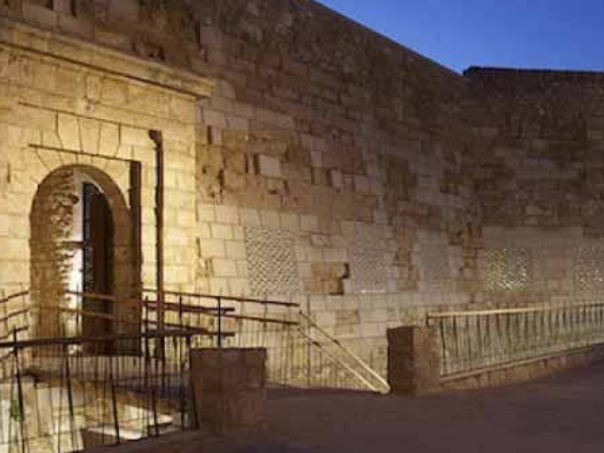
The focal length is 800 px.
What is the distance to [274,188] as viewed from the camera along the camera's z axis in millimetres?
10996

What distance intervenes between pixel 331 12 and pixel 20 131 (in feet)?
20.6

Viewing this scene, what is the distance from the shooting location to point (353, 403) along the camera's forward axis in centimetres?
696

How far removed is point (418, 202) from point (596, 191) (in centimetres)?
506

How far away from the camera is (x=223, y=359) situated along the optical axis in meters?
5.51

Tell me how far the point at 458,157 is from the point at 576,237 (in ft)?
10.7

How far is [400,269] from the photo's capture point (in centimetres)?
1331

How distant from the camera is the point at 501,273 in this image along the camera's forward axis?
15.8m

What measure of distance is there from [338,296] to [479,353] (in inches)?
144

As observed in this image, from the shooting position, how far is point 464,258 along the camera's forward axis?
15.1 m

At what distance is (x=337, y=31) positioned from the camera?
12.6 m

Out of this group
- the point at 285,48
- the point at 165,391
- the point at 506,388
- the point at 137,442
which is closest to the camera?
the point at 137,442

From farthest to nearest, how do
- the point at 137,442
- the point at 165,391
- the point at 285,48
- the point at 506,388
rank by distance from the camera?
the point at 285,48, the point at 506,388, the point at 165,391, the point at 137,442

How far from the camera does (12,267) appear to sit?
7.53 meters

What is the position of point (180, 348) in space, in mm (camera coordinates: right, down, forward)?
(-1256, 1256, 8429)

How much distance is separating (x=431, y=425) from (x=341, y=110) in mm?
7241

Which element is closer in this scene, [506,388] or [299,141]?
[506,388]

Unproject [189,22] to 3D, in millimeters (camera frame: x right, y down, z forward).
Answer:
(-1399, -2550, 9961)

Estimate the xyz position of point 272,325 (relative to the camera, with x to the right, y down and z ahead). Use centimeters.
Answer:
(-38, 128, 1054)

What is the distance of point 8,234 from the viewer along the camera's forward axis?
24.7 feet

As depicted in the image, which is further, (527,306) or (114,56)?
(527,306)

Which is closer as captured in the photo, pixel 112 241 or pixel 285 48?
pixel 112 241

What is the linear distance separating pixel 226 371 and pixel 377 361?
7.14 metres
